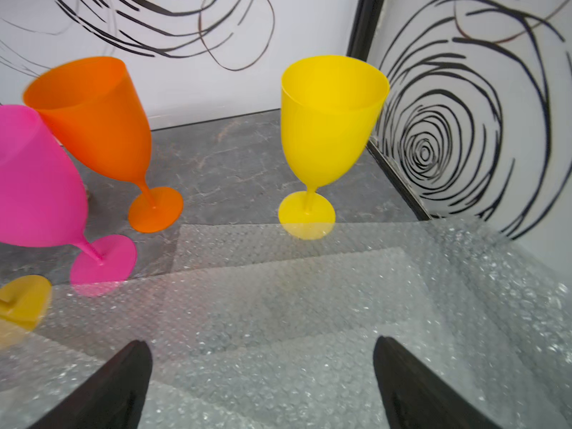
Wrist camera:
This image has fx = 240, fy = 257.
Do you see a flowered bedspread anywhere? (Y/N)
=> N.
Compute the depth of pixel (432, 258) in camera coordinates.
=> 29.7 cm.
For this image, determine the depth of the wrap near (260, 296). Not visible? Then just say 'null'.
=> 25.6 cm.
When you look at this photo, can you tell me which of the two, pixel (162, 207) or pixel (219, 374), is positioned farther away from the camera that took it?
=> Pixel (162, 207).
